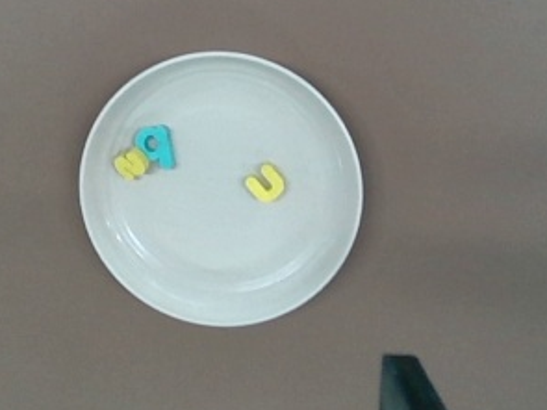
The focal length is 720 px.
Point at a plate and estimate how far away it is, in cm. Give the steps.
Pixel: (212, 255)
Opposite edges: (80, 189), (362, 189)
Apparent size = 362 - 80 = 282 px
Actual size ≈ 19.8 cm
Distance = focal length * actual size / apparent size = 720 * 19.8 / 282 = 50.6 cm
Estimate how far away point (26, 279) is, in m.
0.560
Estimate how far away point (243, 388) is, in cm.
55.3
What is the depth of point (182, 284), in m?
0.532
